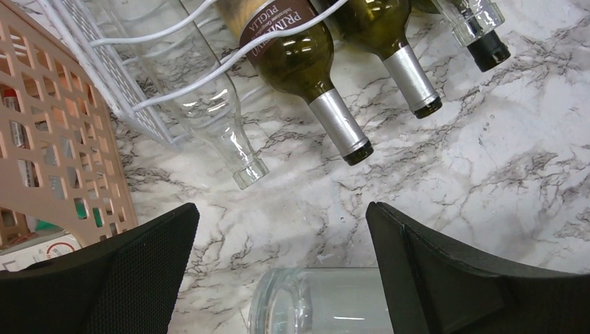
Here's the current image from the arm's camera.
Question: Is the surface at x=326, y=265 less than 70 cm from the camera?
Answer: yes

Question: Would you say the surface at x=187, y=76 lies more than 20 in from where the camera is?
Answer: no

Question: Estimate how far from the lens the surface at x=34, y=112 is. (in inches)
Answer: roughly 7.0 in

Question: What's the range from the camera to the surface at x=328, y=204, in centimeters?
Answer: roughly 31.4 cm

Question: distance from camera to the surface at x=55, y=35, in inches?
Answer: roughly 10.9 in

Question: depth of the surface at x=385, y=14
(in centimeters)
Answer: roughly 26.9 cm

